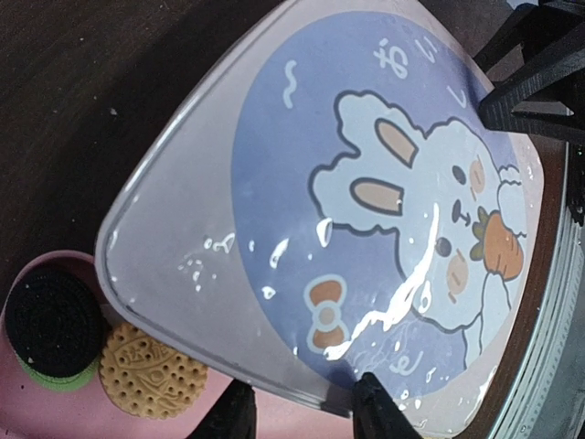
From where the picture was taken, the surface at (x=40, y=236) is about 110 mm away.
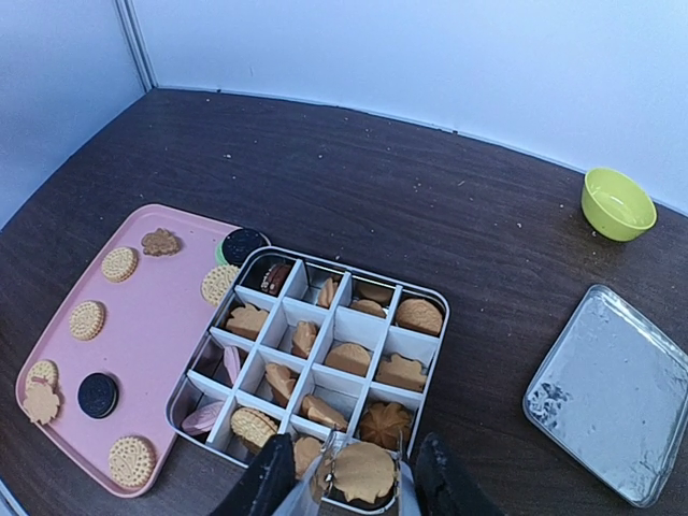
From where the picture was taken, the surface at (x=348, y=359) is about 296 mm away.
